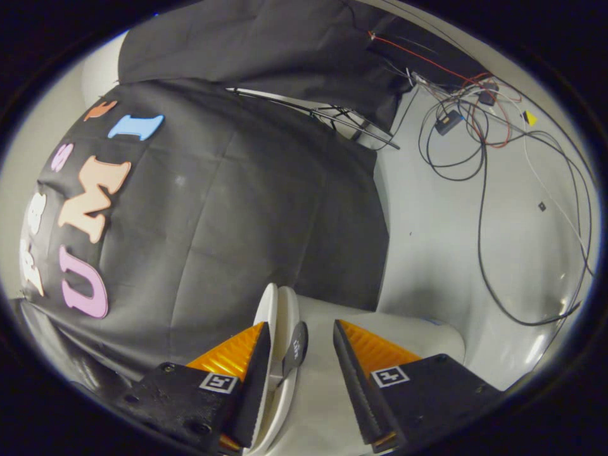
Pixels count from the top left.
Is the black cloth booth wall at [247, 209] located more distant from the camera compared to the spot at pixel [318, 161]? No.
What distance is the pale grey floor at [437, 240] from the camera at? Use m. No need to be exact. The camera sees the pale grey floor at [437, 240] at a depth of 0.38 meters.
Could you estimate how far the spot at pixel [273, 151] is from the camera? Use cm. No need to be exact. Along the camera's viewing axis, the spot at pixel [273, 151] is 62 centimeters out.
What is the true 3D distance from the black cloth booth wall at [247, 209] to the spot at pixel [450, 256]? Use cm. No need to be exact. The distance separating the black cloth booth wall at [247, 209] and the spot at pixel [450, 256] is roughly 53 centimeters.
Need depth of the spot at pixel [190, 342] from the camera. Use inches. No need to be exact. The depth of the spot at pixel [190, 342] is 19 inches.
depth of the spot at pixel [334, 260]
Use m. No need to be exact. Relative to the camera, the spot at pixel [334, 260] sits at a depth of 0.60 meters.
